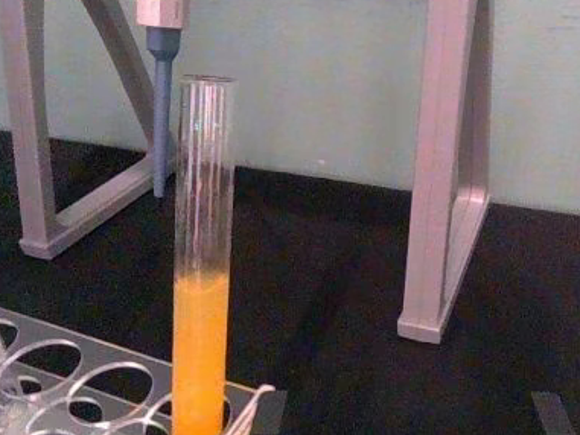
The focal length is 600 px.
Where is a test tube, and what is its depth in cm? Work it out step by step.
Position in the image: (204, 171)
Edge pixels: (175, 264), (229, 266)
Size in pixels = √((229 - 175)² + (266 - 264)²) = 54 px
True size ≈ 1.8 cm
Distance from the camera = focal length · true size / size in pixels = 600 · 1.8 / 54 = 20.0 cm
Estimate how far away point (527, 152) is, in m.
0.456
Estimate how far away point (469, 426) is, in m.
0.293
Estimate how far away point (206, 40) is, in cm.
49.4
